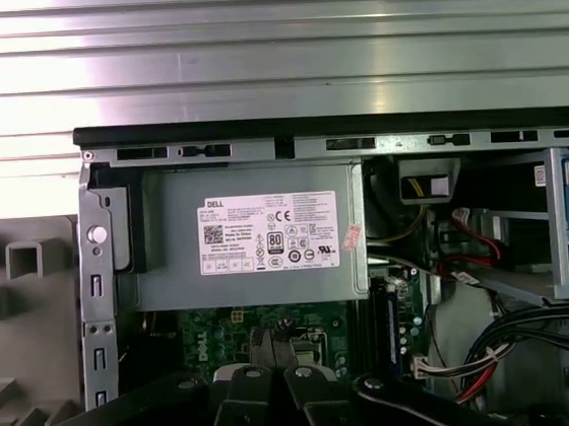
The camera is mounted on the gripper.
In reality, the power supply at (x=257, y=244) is 3.0 in wide.
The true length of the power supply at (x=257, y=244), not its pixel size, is 4.5 in.
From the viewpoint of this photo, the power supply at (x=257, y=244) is 8.8 in away.
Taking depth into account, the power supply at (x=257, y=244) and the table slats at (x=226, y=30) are 9.7 in apart.
